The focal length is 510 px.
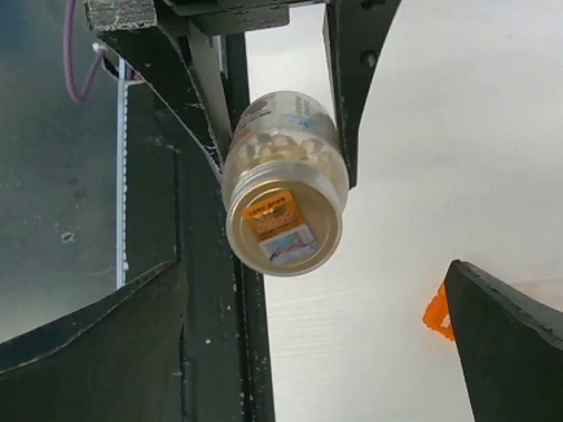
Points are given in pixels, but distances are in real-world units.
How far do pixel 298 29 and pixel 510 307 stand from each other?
538 millimetres

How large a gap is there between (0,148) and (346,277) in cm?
44.7

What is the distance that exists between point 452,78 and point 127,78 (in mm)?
376

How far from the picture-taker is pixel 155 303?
4.93 inches

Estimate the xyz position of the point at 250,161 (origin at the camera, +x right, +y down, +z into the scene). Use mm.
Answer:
(-11, -18, 189)

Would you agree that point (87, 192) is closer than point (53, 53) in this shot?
Yes

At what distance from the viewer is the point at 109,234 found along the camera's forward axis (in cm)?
56.0

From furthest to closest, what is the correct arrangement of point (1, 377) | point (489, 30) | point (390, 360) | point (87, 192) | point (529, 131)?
point (87, 192), point (489, 30), point (529, 131), point (390, 360), point (1, 377)

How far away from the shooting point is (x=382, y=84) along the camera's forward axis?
0.542 meters

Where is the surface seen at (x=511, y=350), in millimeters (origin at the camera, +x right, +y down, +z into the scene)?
(46, 28, 98)

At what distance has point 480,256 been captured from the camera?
465mm

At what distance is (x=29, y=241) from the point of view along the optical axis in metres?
0.582

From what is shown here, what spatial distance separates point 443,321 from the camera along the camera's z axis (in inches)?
17.11

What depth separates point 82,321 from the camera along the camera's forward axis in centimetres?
10.1

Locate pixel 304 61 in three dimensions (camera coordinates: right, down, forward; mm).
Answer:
(27, -169, 572)

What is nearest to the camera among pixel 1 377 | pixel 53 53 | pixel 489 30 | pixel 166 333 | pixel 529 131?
pixel 1 377

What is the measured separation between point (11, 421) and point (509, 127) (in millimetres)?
515

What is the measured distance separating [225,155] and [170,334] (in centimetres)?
11.2

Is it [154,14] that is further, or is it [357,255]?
[357,255]

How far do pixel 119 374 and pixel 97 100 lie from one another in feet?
1.874

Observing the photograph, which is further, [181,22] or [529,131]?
[529,131]

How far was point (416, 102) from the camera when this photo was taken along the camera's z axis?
1.728ft

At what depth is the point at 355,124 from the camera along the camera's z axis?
21.6 centimetres
